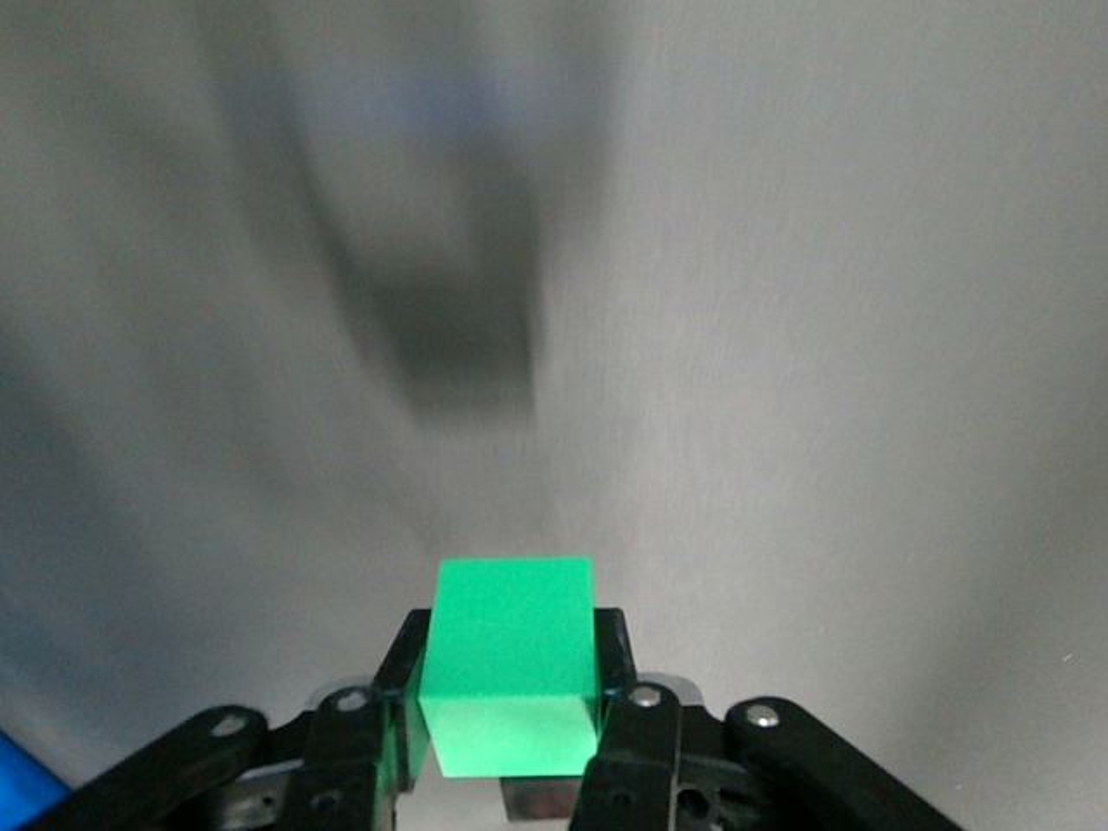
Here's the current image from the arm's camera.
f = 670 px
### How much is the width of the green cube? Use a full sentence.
Edge to edge, the green cube spans 3.4 cm.

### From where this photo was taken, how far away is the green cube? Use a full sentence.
From the look of it, the green cube is 12.8 cm from the camera.

